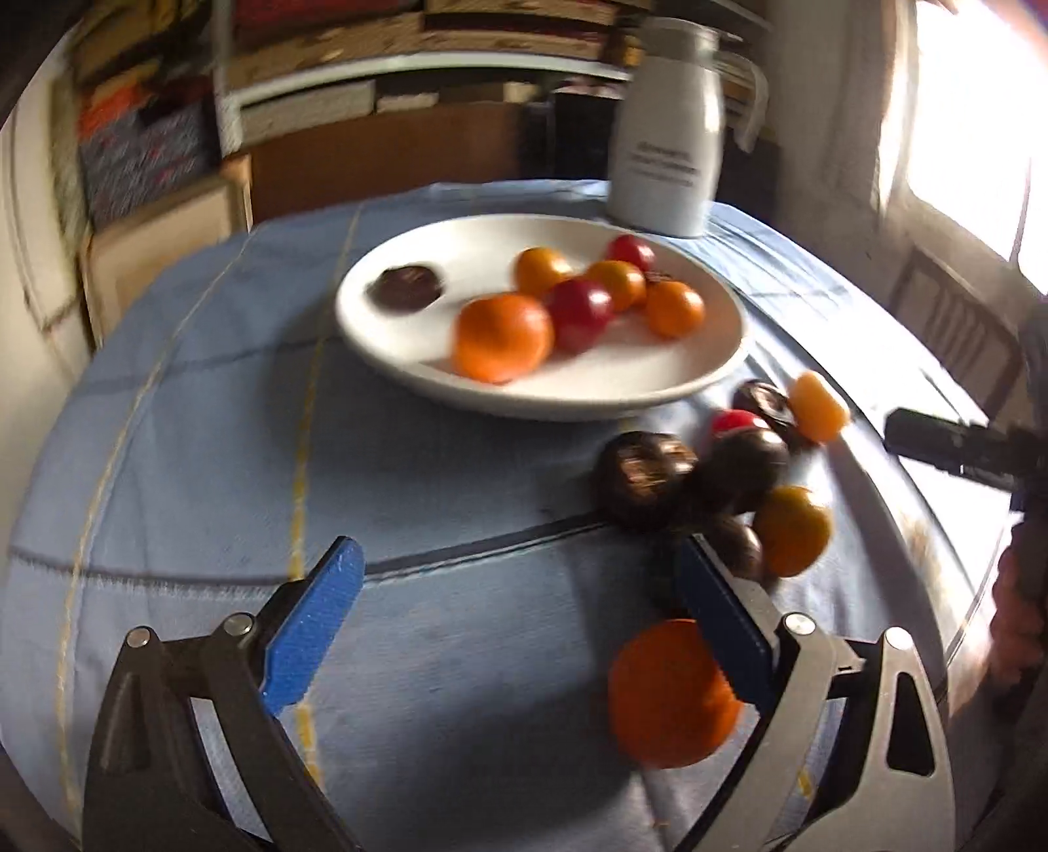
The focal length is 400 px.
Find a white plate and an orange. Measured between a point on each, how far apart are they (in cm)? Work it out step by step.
White plate: pixel (631, 371), depth: about 21.4 cm
Orange: pixel (504, 335), depth: about 17.0 cm
Offset across the image: about 6.9 cm
Depth offset = 21.4 - 17.0 = 4.4 cm
Straight-line distance = sqrt(offset across the image^2 + depth offset^2) = sqrt(6.9^2 + 4.4^2) = 8.2 cm
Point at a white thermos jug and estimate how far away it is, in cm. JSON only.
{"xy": [663, 167], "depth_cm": 37.1}
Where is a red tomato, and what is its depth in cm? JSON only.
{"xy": [631, 250], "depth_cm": 26.6}
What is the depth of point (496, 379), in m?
0.182
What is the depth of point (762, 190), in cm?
110.9
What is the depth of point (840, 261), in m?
1.038
